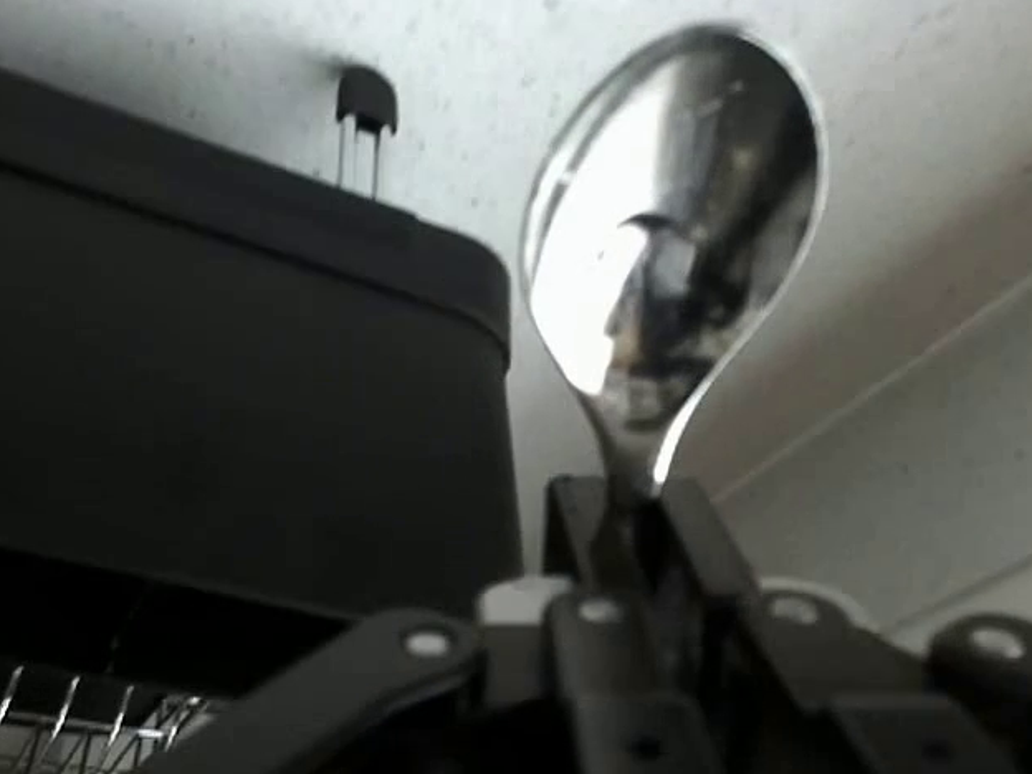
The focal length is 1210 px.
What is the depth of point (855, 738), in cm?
9.8
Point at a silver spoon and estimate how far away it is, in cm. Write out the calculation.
Location: (677, 200)
Endpoints: (564, 376), (773, 53)
Size in the image = √((773 - 564)² + (376 - 53)²) = 385 px
Physical size ≈ 5.1 cm
Distance from the camera = focal length · physical size / size in the image = 1210 · 5.1 / 385 = 16.0 cm
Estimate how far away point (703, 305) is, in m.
0.172
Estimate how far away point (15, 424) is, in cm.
25.3
